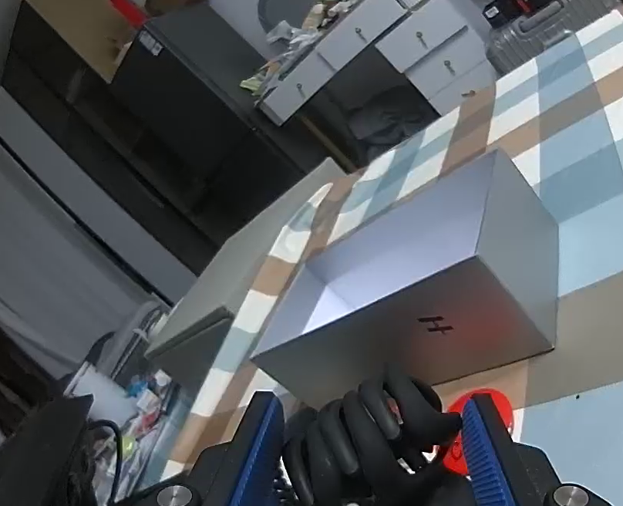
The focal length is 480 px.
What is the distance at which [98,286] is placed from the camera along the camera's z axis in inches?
132.48

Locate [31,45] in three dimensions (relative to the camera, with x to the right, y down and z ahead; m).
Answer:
(-1.760, -1.279, 2.371)

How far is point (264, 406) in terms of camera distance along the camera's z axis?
0.352ft

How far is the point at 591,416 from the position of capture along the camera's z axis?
0.497ft

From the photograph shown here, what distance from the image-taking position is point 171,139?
2397 mm

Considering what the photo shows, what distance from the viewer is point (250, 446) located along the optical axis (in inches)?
3.61

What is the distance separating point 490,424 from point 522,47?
4.887 ft

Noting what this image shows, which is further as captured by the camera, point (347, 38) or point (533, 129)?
point (347, 38)

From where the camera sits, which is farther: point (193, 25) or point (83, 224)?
point (83, 224)

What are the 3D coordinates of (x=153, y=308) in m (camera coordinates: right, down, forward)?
(-0.684, 0.231, 1.966)

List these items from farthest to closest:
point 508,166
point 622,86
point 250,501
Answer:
point 622,86 > point 508,166 > point 250,501

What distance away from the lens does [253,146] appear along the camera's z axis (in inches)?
87.12

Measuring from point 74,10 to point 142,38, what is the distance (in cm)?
82.0

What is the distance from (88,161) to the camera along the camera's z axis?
9.393 feet

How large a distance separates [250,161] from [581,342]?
219.5 cm

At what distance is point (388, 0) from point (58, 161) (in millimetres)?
2469

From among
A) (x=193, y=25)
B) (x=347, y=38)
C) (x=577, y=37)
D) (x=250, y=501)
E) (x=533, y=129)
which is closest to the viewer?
(x=250, y=501)

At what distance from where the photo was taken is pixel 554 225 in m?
0.25

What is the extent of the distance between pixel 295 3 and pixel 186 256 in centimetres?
174.6

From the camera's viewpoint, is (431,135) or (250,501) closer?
(250,501)

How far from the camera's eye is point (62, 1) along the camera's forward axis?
229.5cm

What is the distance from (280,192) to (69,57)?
152.2cm

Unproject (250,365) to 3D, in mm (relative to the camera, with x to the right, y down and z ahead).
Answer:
(-68, 122, 510)
